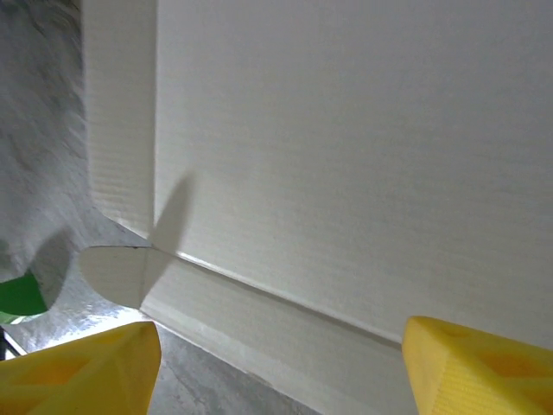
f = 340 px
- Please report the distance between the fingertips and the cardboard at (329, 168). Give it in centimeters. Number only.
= 6.0
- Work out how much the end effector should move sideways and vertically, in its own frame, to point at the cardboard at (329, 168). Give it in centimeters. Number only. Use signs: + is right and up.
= [1.8, 3.3]
